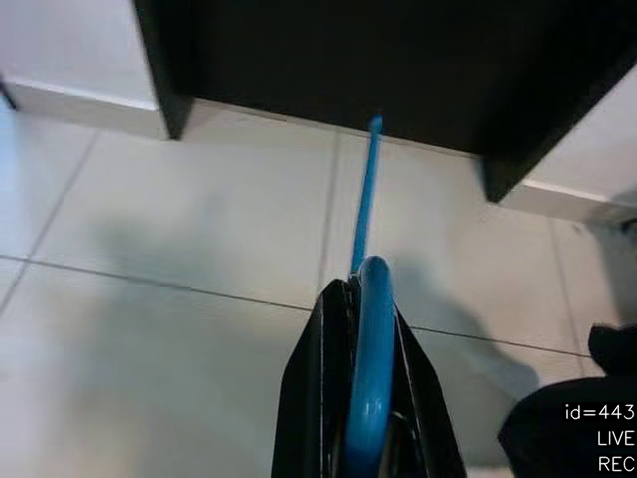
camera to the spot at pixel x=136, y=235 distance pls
0.847 m
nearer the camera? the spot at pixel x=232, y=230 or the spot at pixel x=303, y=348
The spot at pixel x=303, y=348
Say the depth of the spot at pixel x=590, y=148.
0.865 m
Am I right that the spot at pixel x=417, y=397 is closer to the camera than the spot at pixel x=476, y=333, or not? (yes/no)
Yes
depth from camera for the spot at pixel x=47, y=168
0.882 m
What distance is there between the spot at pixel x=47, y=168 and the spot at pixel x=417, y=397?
1.035 m
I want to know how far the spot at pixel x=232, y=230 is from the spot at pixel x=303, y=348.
0.825 m
